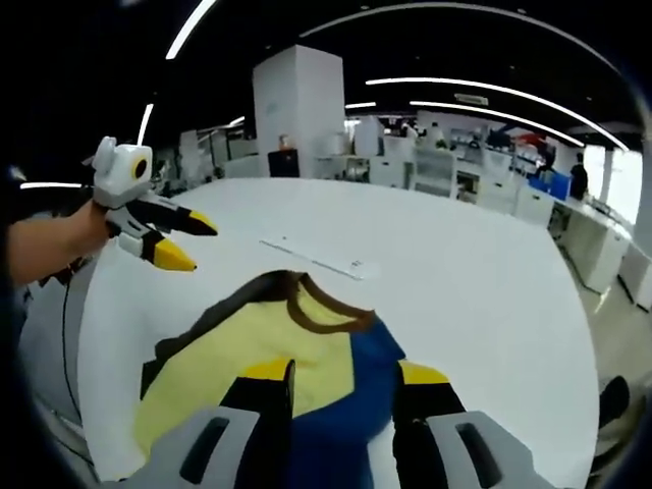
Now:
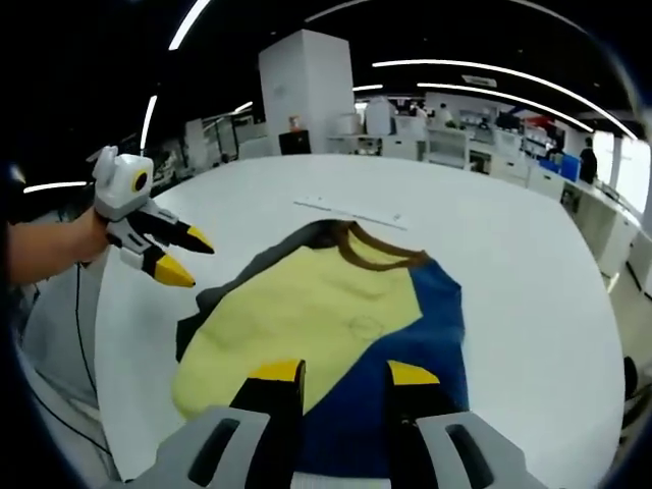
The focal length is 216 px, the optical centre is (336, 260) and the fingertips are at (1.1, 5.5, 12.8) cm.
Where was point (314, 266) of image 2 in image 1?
[257, 325]
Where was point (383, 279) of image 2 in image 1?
[323, 344]
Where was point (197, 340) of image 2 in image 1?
[150, 394]
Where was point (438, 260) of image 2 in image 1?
[388, 320]
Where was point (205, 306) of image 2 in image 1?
[159, 359]
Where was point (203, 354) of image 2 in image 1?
[155, 407]
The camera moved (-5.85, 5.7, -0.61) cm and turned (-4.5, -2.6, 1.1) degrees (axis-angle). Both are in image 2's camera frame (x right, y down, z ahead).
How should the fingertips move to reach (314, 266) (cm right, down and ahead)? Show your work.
Match in image 1: (257, 325)
Lens distortion: too large to triangulate
Depth: about 26.9 cm
Right of the camera = (x - centre x) * depth / focal length = (314 - 336) * 26.9 / 216 = -2.7 cm
Down from the camera = (y - centre y) * depth / focal length = (266 - 260) * 26.9 / 216 = 0.7 cm
Offset = (right, down, depth) - fingertips = (-2.7, 0.7, 26.9) - (1.1, 5.5, 12.8) = (-3.8, -4.8, 14.1) cm
Would closing now pinch that exact spot? no
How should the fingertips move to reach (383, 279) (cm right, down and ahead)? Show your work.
Match in image 1: (323, 344)
Lens distortion: small
Without the rotation = (323, 344) rotated by (4.5, 2.6, -1.1) degrees = (334, 325)
Parallax in x = 334 - 383 = -49 px
Pixels from centre = 334 - 336 = -2 px
Depth = (focal length * move right - pixels from centre * move ahead) / parallax = (216 * (-5.85) - (-2) * (-0.61)) / (-49) = (-1263.6 - 1.22) / (-49) = -1264.82 / (-49) = 25.8 cm
Right of the camera = (x - centre x) * depth / focal length = (383 - 336) * 25.8 / 216 = 5.6 cm
Down from the camera = (y - centre y) * depth / focal length = (279 - 260) * 25.8 / 216 = 2.3 cm
Offset = (right, down, depth) - fingertips = (5.6, 2.3, 25.8) - (1.1, 5.5, 12.8) = (4.5, -3.2, 13.0) cm
Would closing now pinch that exact spot? no
